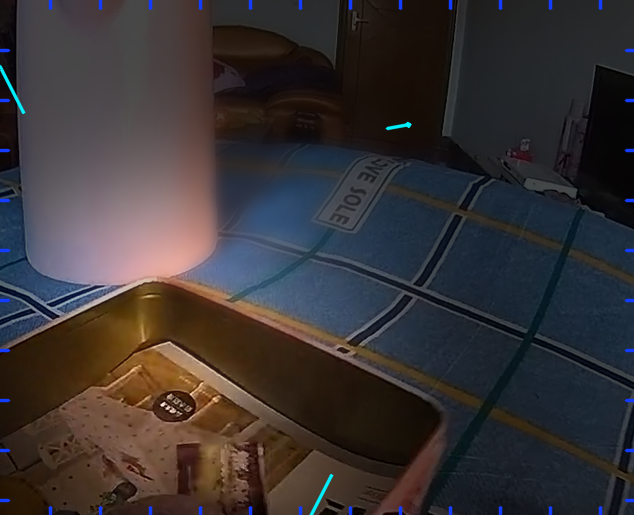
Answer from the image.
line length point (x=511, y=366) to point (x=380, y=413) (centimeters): 12.8
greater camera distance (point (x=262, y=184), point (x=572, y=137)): point (x=572, y=137)
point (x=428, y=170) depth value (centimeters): 42.8
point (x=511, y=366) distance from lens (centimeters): 29.7
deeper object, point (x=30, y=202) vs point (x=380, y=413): point (x=30, y=202)
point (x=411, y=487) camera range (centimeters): 16.0
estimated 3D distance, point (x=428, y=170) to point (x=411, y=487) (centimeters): 30.6
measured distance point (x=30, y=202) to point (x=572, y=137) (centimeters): 230.1
